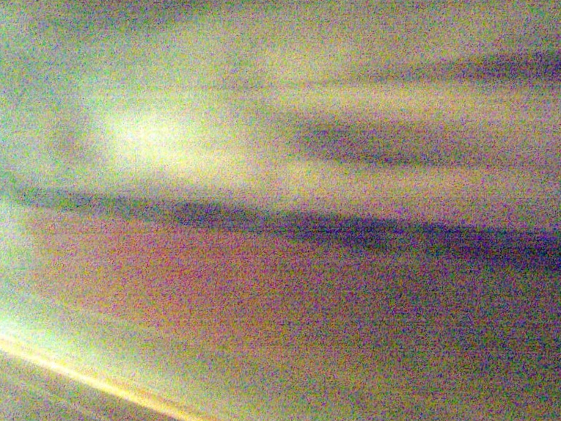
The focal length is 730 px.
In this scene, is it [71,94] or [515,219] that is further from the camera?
[71,94]

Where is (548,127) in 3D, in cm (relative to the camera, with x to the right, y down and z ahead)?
(120, -36, 322)

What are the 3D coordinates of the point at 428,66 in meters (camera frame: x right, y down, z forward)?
(0.73, -0.69, 3.54)

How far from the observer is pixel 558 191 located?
3212 mm

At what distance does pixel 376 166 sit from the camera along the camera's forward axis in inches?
153

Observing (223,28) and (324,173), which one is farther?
(223,28)

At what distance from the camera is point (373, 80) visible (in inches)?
151

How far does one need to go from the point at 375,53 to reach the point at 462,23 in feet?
1.77

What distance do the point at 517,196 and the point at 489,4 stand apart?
880mm

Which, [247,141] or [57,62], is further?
[57,62]

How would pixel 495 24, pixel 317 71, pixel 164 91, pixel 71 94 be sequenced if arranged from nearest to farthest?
pixel 495 24 < pixel 317 71 < pixel 164 91 < pixel 71 94

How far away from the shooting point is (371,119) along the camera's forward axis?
3793 millimetres

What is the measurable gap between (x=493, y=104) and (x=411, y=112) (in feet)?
1.49

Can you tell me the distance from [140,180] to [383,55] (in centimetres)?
225

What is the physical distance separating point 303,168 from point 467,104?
3.68 feet

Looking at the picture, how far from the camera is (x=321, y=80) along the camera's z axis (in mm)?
4051

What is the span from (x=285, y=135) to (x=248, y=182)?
42 cm

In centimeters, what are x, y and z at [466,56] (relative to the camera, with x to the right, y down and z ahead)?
(88, -71, 338)

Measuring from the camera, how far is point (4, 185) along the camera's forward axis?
6.79 metres

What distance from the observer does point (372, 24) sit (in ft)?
12.5

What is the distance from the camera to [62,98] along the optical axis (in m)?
47.2

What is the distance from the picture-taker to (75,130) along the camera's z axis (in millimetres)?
46534

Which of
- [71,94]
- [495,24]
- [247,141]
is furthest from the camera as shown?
[71,94]
